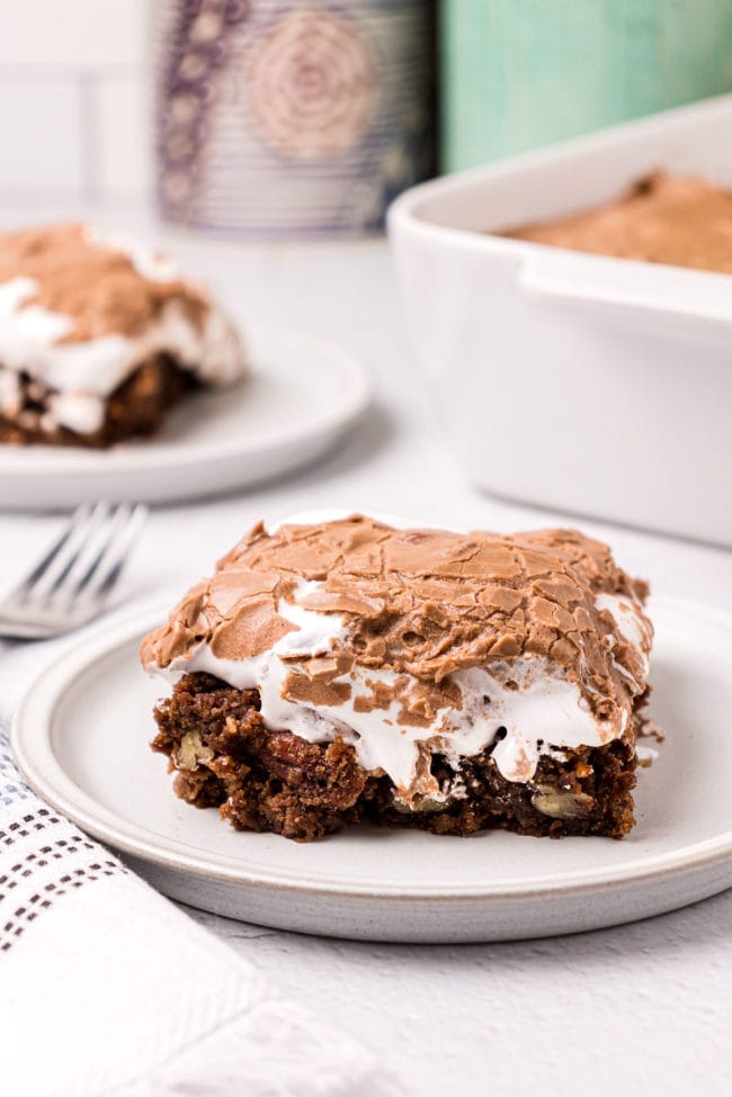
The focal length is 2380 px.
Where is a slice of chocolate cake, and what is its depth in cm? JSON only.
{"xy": [407, 682], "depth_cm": 36.6}
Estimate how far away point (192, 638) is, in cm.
37.8
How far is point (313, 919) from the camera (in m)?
0.353
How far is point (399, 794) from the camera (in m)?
0.368
